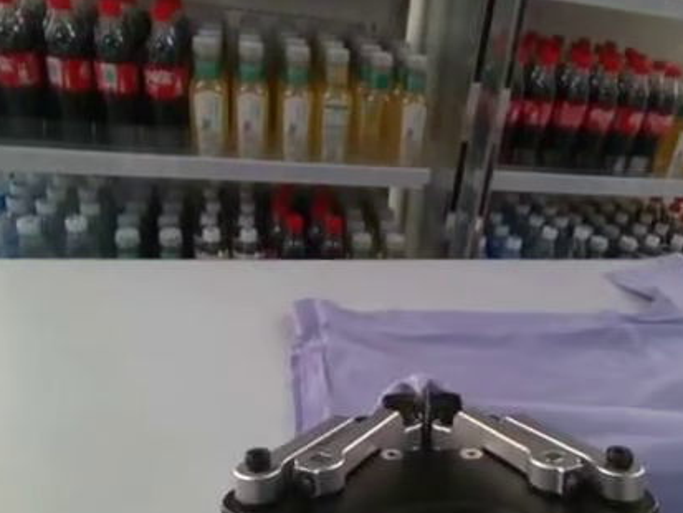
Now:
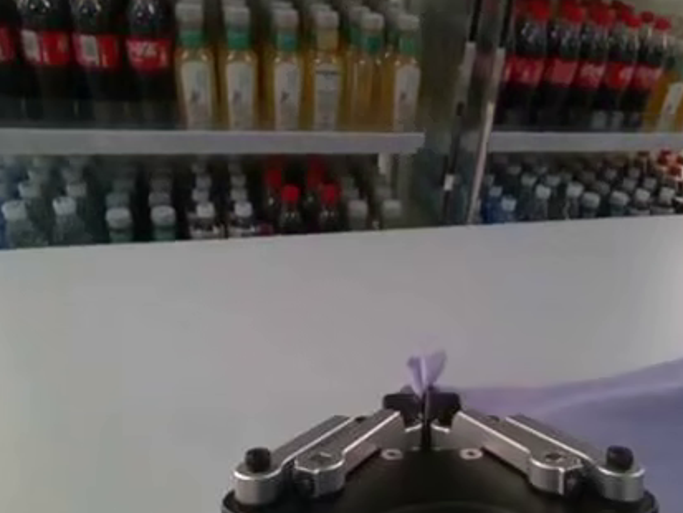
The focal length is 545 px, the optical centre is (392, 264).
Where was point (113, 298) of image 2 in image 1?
[82, 310]
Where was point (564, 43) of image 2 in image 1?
[573, 87]
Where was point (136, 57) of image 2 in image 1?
[153, 85]
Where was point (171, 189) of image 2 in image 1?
[181, 212]
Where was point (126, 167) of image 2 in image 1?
[140, 189]
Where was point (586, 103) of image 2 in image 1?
[595, 146]
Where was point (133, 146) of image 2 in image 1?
[144, 169]
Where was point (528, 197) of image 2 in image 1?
[535, 237]
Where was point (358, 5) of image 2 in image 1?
[370, 44]
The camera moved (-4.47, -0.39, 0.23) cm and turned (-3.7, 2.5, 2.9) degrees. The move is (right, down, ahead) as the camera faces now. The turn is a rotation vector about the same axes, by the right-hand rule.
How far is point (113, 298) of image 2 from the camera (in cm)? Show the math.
Same point in image 1: (82, 310)
Lens distortion: small
Corrected for the turn = (82, 310) rotated by (3.7, -2.5, -2.9) degrees = (53, 292)
Parallax in x = 53 − 113 = -60 px
Pixels from centre = 53 − 392 = -339 px
Depth = (focal length × move right − pixels from centre × move ahead) ÷ parallax = (545 × (-4.47) − (-339) × 0.23) ÷ (-60) = (-2436.15 − (-77.97)) ÷ (-60) = -2358.18 ÷ (-60) = 39.3 cm
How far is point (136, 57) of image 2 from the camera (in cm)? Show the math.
Same point in image 1: (153, 85)
Lens distortion: small
Corrected for the turn = (153, 85) rotated by (3.7, -2.5, -2.9) degrees = (108, 54)
Parallax in x = 108 − 136 = -28 px
Pixels from centre = 108 − 392 = -284 px
Depth = (focal length × move right − pixels from centre × move ahead) ÷ parallax = (545 × (-4.47) − (-284) × 0.23) ÷ (-28) = (-2436.15 − (-65.32)) ÷ (-28) = -2370.83 ÷ (-28) = 84.7 cm
